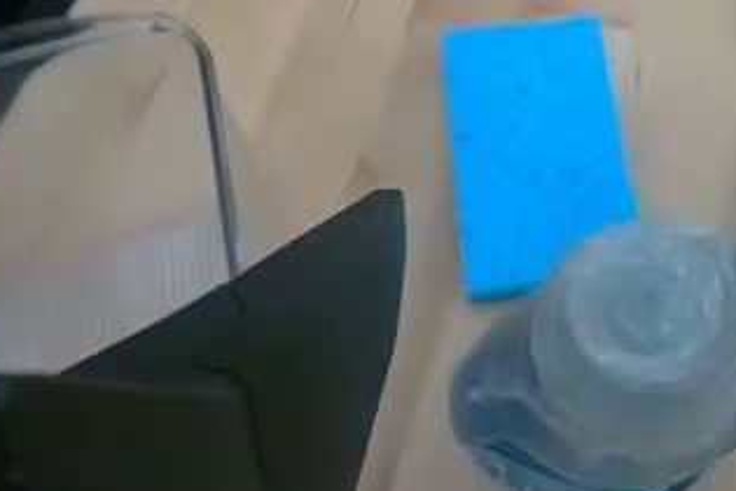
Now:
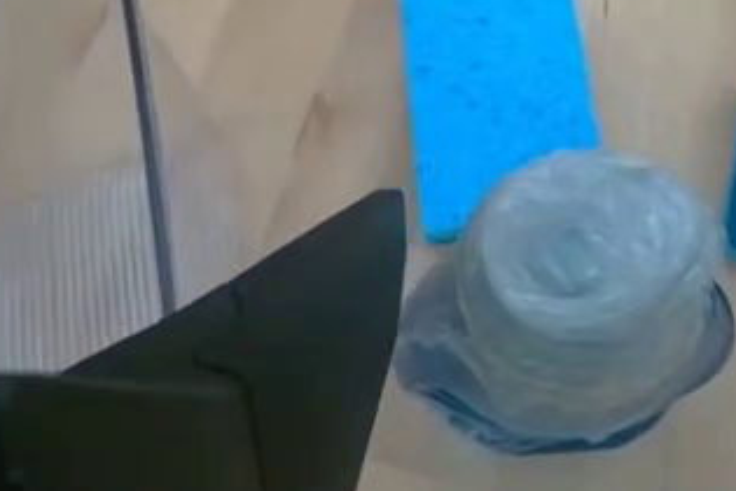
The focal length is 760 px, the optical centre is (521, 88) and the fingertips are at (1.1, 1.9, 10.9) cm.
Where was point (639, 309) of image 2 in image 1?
[708, 366]
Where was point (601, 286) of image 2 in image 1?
[676, 345]
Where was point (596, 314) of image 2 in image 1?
[672, 370]
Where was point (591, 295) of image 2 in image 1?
[667, 353]
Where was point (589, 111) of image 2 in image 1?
[624, 174]
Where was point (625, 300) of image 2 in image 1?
[697, 357]
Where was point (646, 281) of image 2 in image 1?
[715, 340]
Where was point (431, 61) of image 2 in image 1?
[472, 126]
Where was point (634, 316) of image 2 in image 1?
[704, 373]
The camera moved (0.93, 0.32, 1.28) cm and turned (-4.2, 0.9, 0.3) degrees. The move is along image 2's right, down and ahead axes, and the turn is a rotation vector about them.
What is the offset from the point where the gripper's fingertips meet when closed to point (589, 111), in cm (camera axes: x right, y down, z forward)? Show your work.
Match in image 1: (624, 174)
Lens distortion: small
Corrected for the turn = (624, 174) rotated by (4.2, -0.9, -0.3) degrees = (612, 117)
Parallax in x = 612 - 589 = 23 px
Pixels from centre = 612 - 521 = 91 px
Depth = (focal length * move right - pixels from centre * move ahead) / parallax = (760 * 0.93 - 91 * 1.28) / 23 = (706.8 - 116.48) / 23 = 590.32 / 23 = 25.7 cm
Right of the camera = (x - centre x) * depth / focal length = (589 - 521) * 25.7 / 760 = 2.3 cm
Down from the camera = (y - centre y) * depth / focal length = (111 - 88) * 25.7 / 760 = 0.8 cm
Offset = (right, down, depth) - fingertips = (2.3, 0.8, 25.7) - (1.1, 1.9, 10.9) = (1.2, -1.1, 14.8) cm
Between the fingers? no
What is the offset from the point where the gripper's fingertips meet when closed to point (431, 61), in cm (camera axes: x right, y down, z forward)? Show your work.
Match in image 1: (472, 126)
Lens distortion: small
Corrected for the turn = (472, 126) rotated by (4.2, -0.9, -0.3) degrees = (460, 71)
Parallax in x = 460 - 431 = 29 px
Pixels from centre = 460 - 521 = -61 px
Depth = (focal length * move right - pixels from centre * move ahead) / parallax = (760 * 0.93 - (-61) * 1.28) / 29 = (706.8 - (-78.08)) / 29 = 784.88 / 29 = 27.1 cm
Right of the camera = (x - centre x) * depth / focal length = (431 - 521) * 27.1 / 760 = -3.2 cm
Down from the camera = (y - centre y) * depth / focal length = (61 - 88) * 27.1 / 760 = -1.0 cm
Offset = (right, down, depth) - fingertips = (-3.2, -1.0, 27.1) - (1.1, 1.9, 10.9) = (-4.3, -2.9, 16.2) cm
Between the fingers? no
